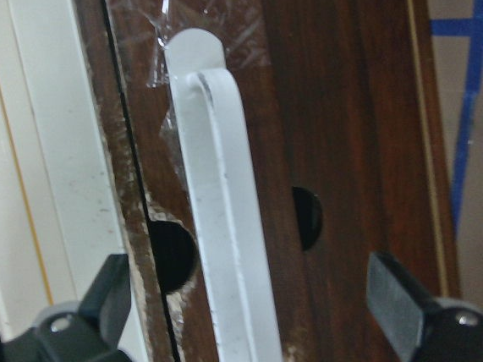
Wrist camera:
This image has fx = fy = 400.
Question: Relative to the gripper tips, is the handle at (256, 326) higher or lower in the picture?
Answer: Lower

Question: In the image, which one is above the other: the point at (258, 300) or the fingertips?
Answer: The fingertips

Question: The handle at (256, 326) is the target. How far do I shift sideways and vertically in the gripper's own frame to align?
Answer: Right: 5 mm, then down: 38 mm

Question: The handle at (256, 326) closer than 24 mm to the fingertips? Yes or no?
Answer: No

